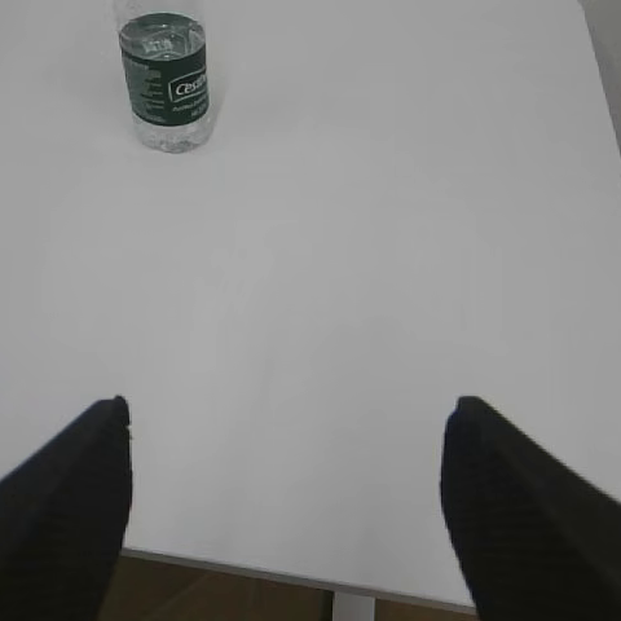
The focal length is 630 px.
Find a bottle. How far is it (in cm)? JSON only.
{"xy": [166, 80], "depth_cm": 43.7}
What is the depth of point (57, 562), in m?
0.09
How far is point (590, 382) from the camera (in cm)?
38.4
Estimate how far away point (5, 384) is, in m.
0.36
